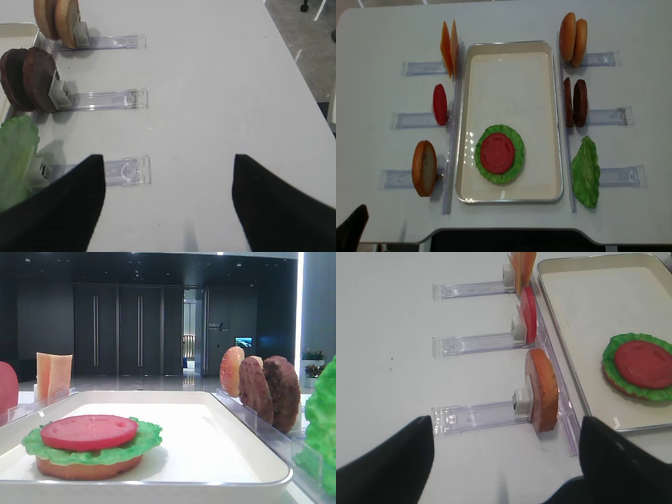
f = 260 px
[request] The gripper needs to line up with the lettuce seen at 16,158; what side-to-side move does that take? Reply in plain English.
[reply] The lateral offset of the lettuce seen at 16,158 from the gripper fingertips is 16.5 centimetres left.
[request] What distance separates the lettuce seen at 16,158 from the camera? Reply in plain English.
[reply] The range from the camera to the lettuce seen at 16,158 is 27.9 centimetres.
